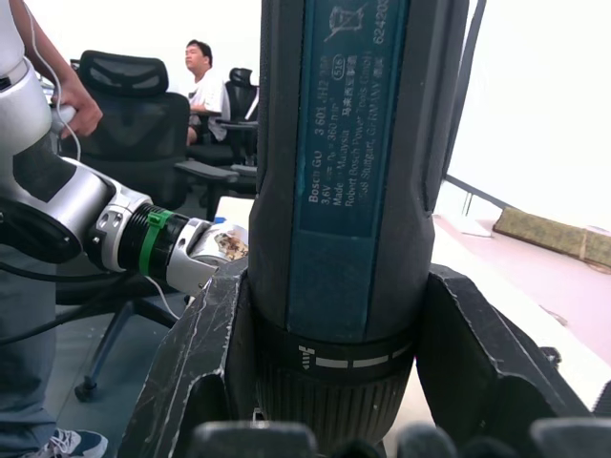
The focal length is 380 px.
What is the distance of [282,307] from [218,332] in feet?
0.04

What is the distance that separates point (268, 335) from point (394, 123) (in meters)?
0.05

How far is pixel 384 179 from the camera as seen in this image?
0.06 metres

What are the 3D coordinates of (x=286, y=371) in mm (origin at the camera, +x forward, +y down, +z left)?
(76, 28, 4)

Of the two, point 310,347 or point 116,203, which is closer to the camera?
point 310,347

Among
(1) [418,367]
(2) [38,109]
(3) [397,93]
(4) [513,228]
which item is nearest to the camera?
(3) [397,93]

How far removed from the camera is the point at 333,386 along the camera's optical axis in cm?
7.4

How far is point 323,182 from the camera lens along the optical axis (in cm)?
6.4

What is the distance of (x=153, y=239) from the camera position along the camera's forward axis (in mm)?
292

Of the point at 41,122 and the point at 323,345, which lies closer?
the point at 323,345

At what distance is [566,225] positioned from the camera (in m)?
0.65

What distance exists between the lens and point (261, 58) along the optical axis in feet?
0.22

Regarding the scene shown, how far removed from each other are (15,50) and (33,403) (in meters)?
0.85

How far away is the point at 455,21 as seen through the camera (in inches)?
2.36

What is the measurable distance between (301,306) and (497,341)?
3.3 centimetres

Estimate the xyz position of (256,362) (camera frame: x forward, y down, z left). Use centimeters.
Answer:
(8.1, 2.8, 1.1)

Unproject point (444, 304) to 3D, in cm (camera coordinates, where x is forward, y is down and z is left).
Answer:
(7.2, 1.4, -2.6)

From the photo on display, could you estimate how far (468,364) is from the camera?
6.3 centimetres

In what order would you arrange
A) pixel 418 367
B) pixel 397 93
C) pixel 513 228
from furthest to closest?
pixel 513 228 > pixel 418 367 > pixel 397 93

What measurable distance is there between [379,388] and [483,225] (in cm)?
72.9

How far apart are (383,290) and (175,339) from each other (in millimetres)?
37

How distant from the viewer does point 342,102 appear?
0.06 meters

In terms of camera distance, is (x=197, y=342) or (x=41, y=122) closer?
(x=197, y=342)
